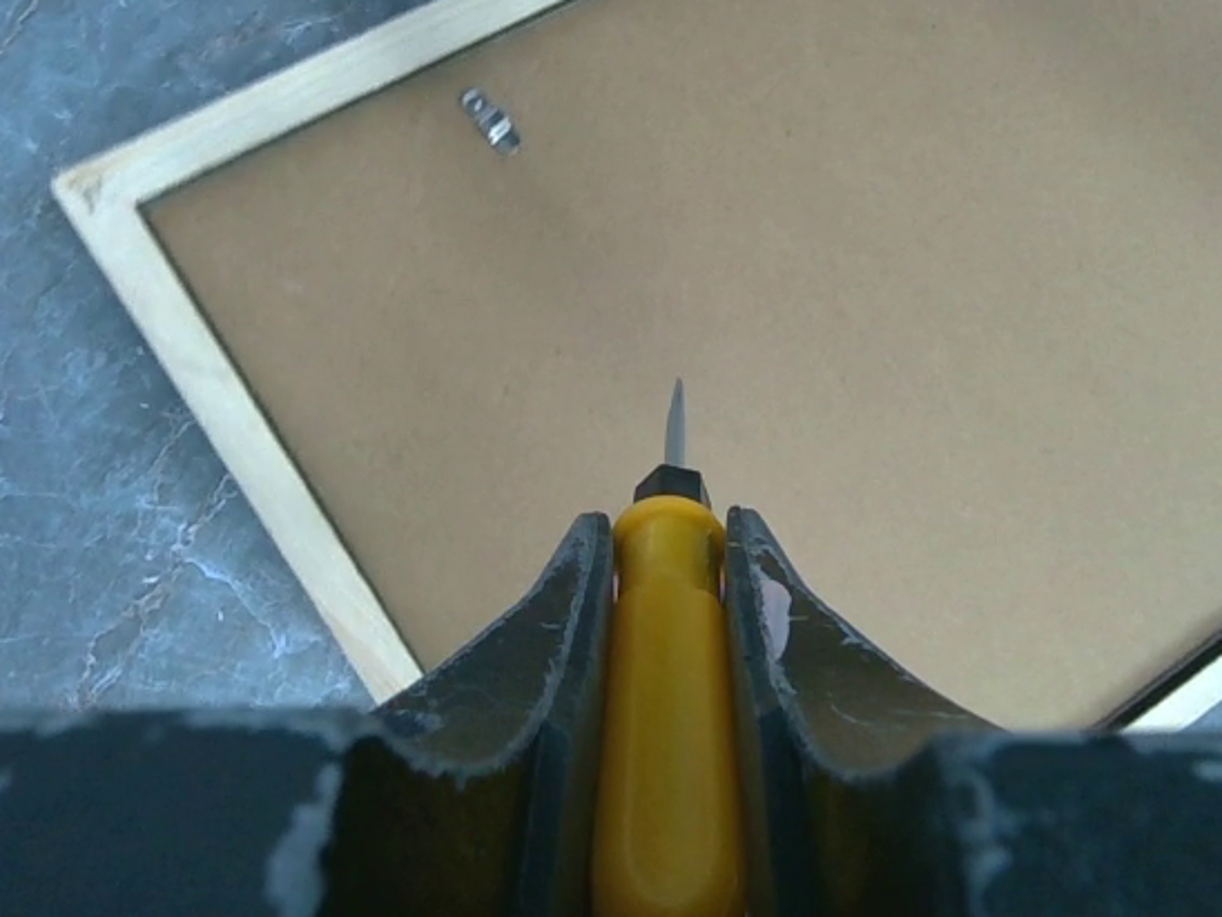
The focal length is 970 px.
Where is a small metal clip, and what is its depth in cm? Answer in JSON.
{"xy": [489, 117], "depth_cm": 29.2}
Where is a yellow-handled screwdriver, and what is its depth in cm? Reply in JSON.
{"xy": [665, 844], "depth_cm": 8.0}
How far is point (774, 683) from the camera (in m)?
0.082
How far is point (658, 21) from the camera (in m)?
0.304
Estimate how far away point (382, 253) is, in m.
0.287
